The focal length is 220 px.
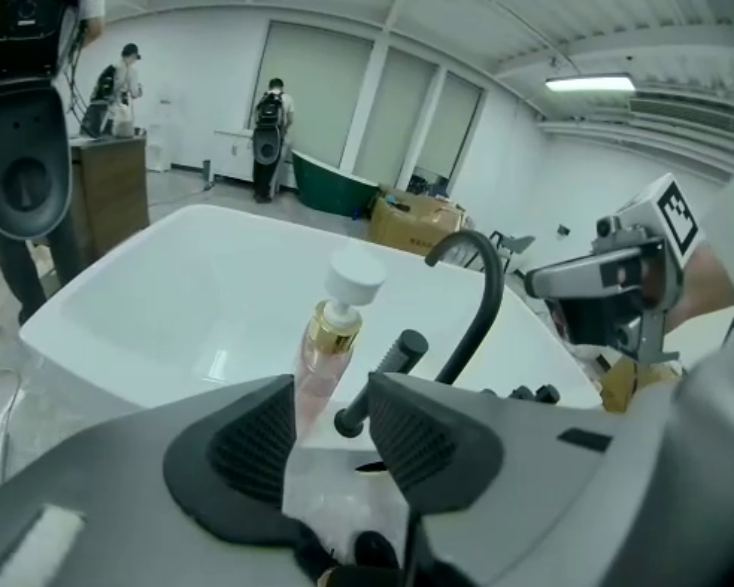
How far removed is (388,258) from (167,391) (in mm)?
845

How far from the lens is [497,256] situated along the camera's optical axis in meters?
0.288

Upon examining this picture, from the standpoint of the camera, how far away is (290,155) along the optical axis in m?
2.794

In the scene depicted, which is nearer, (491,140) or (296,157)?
(296,157)

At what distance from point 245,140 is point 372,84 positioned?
197.6 centimetres

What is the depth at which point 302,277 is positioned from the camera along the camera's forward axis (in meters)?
0.885

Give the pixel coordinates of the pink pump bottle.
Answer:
(328,343)

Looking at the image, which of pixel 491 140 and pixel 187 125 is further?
pixel 491 140

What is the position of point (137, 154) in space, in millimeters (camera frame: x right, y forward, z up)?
(-1216, 686, 739)

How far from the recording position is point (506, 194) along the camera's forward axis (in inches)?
136.43

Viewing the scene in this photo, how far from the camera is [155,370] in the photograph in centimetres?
23.4

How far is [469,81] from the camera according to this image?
2.409 meters

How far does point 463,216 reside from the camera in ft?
8.420

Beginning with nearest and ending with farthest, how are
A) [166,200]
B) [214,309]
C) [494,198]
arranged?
[214,309] → [166,200] → [494,198]

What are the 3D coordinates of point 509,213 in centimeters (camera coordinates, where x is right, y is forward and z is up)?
(260.9, 368.2, 135.3)

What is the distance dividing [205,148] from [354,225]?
2.643 m

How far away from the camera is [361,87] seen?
243.7cm

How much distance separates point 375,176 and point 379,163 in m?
0.227
